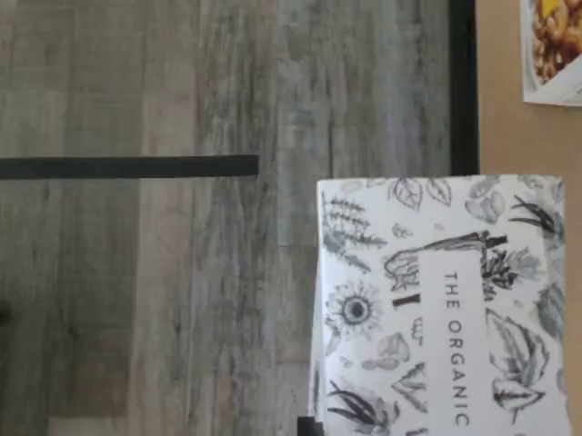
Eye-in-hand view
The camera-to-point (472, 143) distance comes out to 0.437 m.
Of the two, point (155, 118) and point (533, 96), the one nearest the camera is point (533, 96).
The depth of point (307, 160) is 0.479 m.
